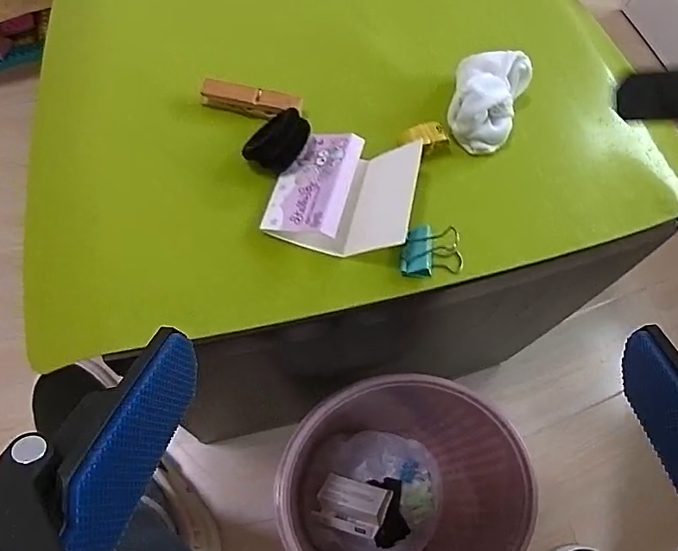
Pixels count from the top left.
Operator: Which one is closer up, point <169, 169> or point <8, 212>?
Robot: I'd say point <169, 169>.
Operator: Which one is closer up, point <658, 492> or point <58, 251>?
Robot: I'd say point <58, 251>.
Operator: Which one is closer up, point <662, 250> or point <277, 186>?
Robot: I'd say point <277, 186>.
